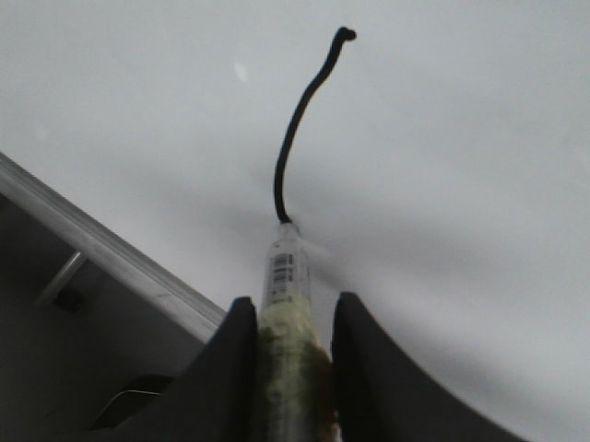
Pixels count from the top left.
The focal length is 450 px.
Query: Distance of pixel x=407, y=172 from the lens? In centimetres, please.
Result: 14.9 cm.
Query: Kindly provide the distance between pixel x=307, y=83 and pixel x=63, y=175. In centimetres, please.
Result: 13.2 cm.
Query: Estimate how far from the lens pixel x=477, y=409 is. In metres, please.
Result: 0.162 m.
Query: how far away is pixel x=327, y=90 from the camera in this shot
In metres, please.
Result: 0.152 m.
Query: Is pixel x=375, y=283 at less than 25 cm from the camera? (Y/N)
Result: Y.
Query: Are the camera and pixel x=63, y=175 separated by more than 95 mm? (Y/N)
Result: Y.
